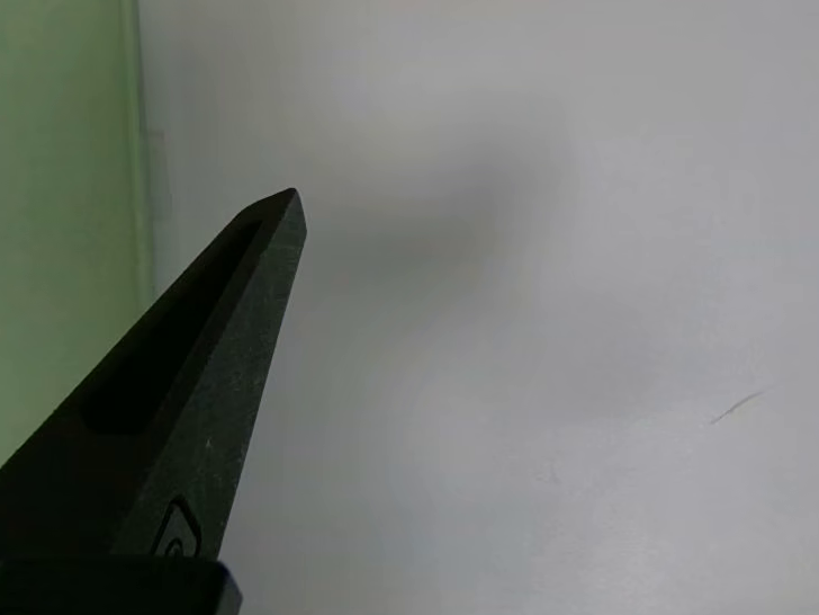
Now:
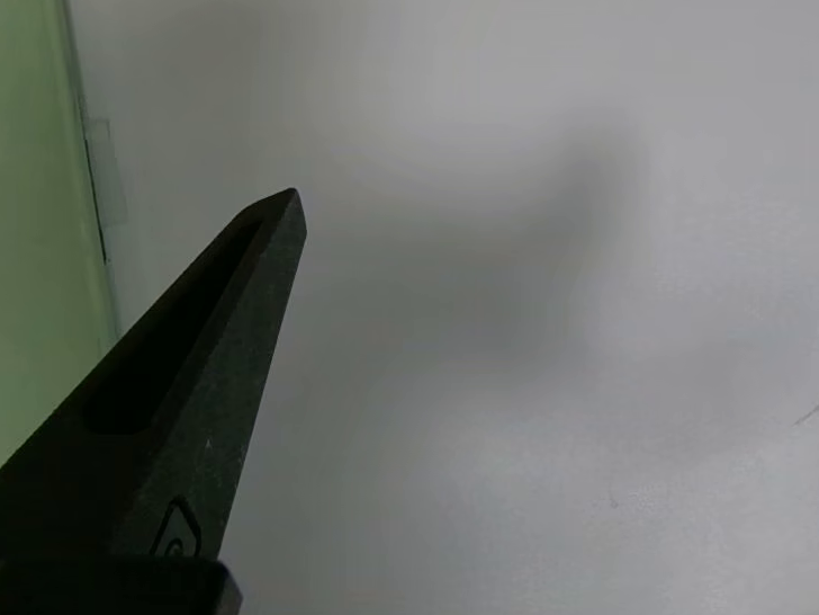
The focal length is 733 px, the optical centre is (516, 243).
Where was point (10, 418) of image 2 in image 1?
[56, 375]
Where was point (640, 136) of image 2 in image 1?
[604, 183]
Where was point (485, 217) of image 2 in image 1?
[471, 239]
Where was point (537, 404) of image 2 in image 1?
[502, 398]
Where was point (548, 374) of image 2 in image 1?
[513, 373]
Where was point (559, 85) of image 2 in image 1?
[541, 135]
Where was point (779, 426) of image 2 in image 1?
[700, 431]
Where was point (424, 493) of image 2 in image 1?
[401, 465]
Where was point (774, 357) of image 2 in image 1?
[700, 373]
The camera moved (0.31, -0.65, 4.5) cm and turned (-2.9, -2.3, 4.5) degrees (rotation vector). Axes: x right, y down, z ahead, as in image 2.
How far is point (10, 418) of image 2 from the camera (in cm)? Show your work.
Same point in image 1: (56, 375)
Lens distortion: small
Without the rotation = (56, 375) rotated by (2.9, 2.3, -4.5) degrees = (110, 368)
Parallax in x = 110 - 10 = 100 px
Pixels from centre = 110 - 516 = -406 px
Depth = (focal length × move right - pixels from centre × move ahead) / parallax = (733 × 0.31 - (-406) × 4.5) / 100 = (227.23 - (-1827)) / 100 = 2054.23 / 100 = 20.5 cm
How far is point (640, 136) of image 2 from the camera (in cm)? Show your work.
Same point in image 1: (604, 183)
Lens distortion: small
Without the rotation = (604, 183) rotated by (2.9, 2.3, -4.5) degrees = (628, 137)
Parallax in x = 628 - 640 = -12 px
Pixels from centre = 628 - 516 = 112 px
Depth = (focal length × move right - pixels from centre × move ahead) / parallax = (733 × 0.31 - 112 × 4.5) / (-12) = (227.23 - 504) / (-12) = -276.77 / (-12) = 23.1 cm
